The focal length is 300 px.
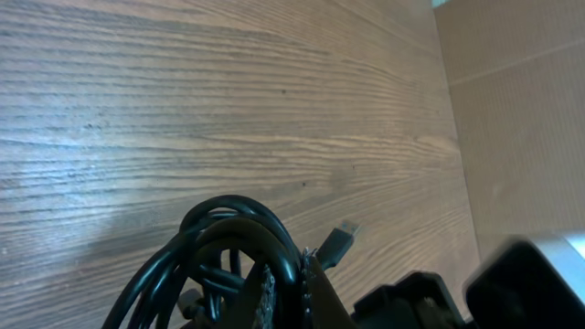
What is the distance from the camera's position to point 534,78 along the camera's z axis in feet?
2.128

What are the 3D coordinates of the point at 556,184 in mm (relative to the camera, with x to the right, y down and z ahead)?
(568, 41, 635)

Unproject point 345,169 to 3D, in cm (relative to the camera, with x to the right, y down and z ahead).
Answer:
(7.1, 0.6, 40.2)

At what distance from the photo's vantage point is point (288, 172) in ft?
1.075

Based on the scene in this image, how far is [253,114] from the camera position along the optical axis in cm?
30.5

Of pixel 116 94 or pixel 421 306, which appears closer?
pixel 421 306

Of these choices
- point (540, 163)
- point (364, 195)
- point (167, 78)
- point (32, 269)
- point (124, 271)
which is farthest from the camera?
point (540, 163)

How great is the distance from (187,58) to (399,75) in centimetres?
43.4

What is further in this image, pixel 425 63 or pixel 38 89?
pixel 425 63

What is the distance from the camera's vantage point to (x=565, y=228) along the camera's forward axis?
632 millimetres

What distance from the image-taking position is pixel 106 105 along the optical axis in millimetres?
212

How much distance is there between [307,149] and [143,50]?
0.196 meters

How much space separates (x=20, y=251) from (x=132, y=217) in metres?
0.061

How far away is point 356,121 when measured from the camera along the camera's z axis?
0.436 m

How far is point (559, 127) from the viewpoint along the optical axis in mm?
625

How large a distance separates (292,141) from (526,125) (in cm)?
62.0

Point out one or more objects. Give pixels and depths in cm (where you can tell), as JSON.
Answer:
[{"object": "cardboard wall", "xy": [521, 119], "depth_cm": 66.7}, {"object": "plug", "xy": [337, 242]}]

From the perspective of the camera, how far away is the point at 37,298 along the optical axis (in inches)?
6.76
